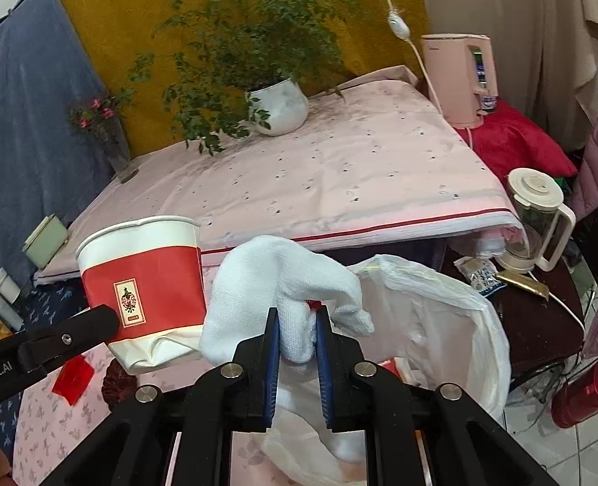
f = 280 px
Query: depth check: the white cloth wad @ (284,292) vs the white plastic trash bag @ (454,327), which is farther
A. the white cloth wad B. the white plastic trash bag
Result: B
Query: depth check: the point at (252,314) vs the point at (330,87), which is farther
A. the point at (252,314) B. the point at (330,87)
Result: B
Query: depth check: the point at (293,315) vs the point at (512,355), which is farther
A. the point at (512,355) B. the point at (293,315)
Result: A
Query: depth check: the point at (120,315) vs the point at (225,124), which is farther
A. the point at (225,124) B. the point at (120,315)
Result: A
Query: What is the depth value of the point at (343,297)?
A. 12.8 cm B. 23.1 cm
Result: A
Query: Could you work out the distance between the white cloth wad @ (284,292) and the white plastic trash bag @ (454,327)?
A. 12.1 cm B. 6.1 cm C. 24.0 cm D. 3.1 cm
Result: C
